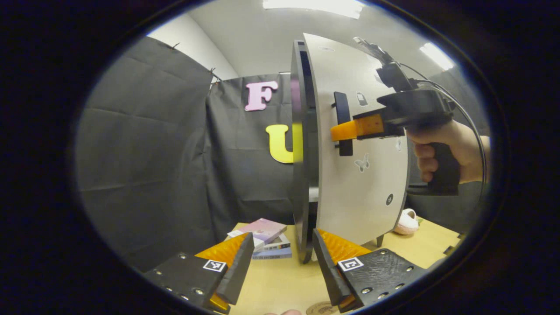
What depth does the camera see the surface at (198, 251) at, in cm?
Around 66.5 centimeters.
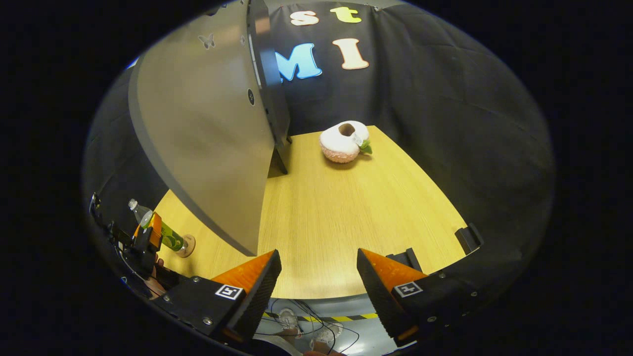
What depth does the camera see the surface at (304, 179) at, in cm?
Around 47.6 centimeters.
